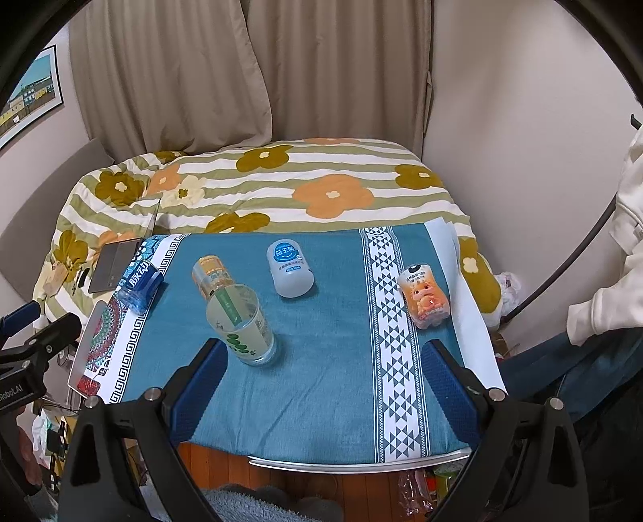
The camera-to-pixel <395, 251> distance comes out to 44.9 cm.
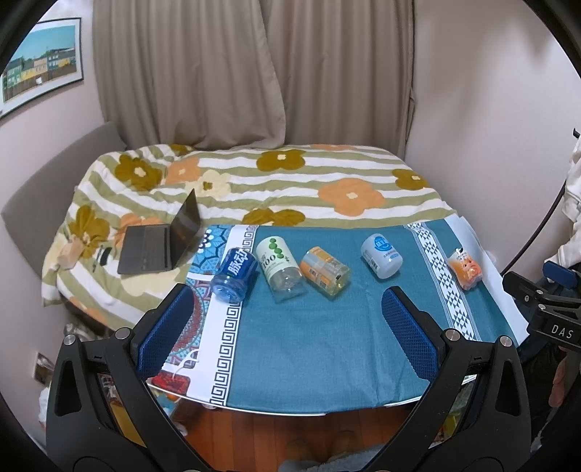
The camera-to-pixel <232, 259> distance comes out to 38.5 cm.
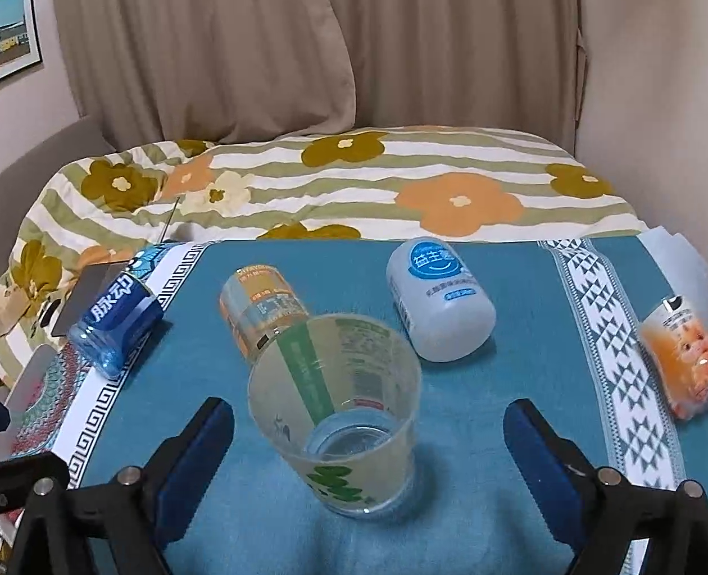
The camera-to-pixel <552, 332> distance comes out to 24.5 cm.
